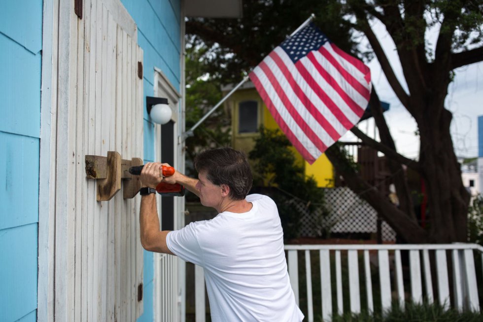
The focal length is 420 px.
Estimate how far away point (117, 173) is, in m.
1.844
